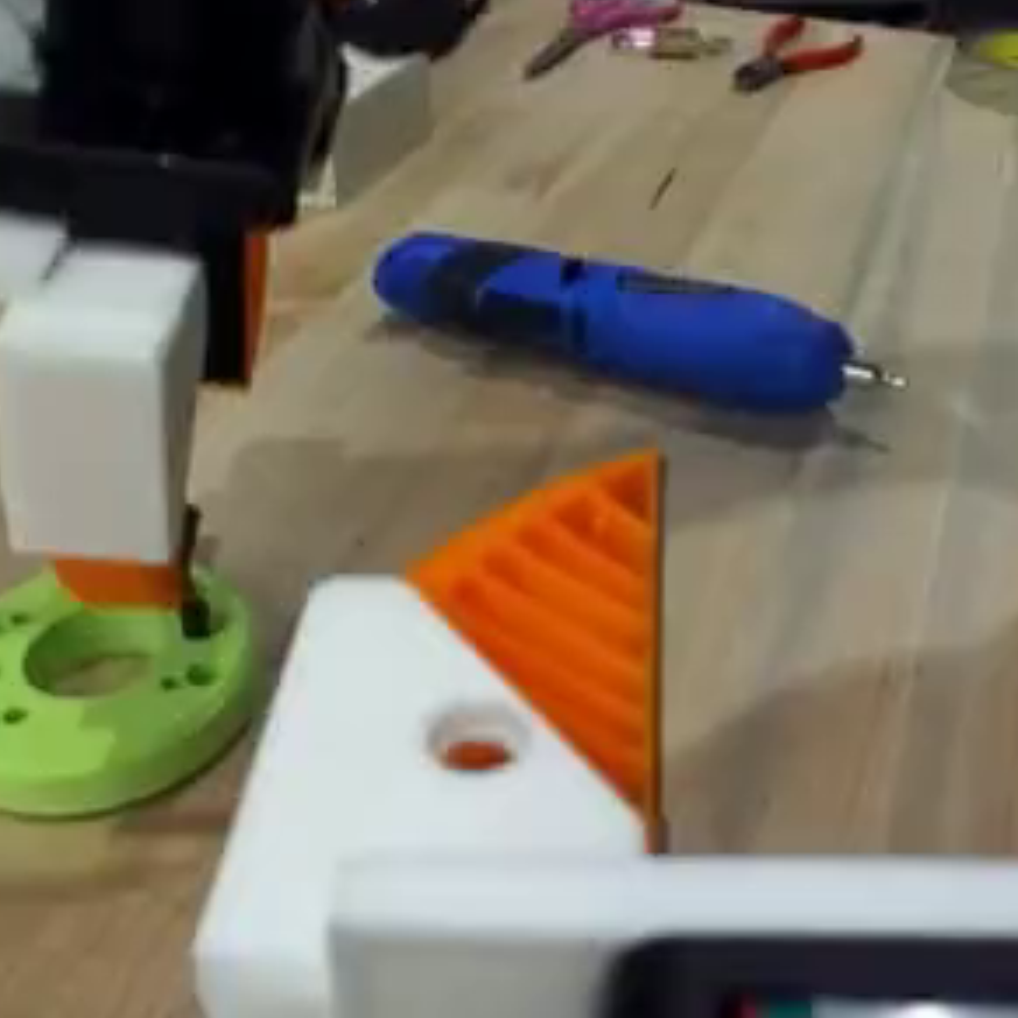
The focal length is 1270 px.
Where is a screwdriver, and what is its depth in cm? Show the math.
Pixel: (725, 344)
Edges: (627, 381), (653, 275)
Apparent size = √((653 − 627)² + (381 − 275)²) = 109 px
True size ≈ 4.3 cm
Distance = focal length × true size ÷ apparent size = 1270 × 4.3 ÷ 109 = 50.1 cm
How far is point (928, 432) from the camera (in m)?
0.502
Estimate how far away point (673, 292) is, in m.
0.503
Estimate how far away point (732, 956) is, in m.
0.096
